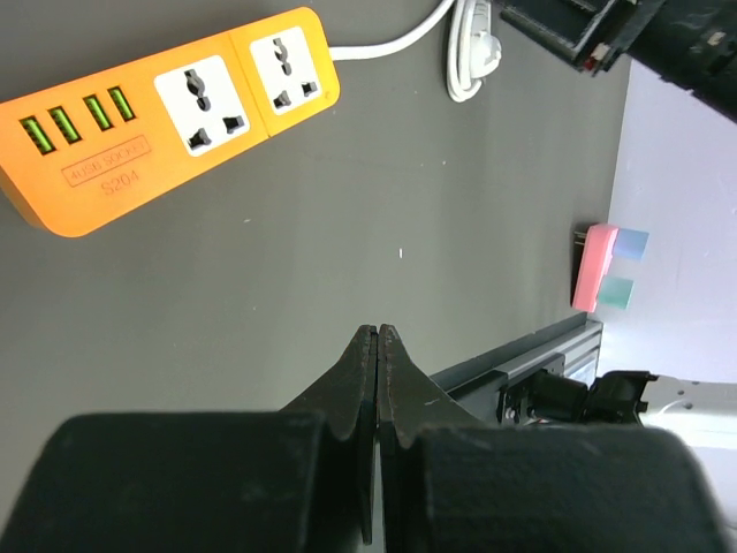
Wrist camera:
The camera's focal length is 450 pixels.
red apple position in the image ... red apple not visible
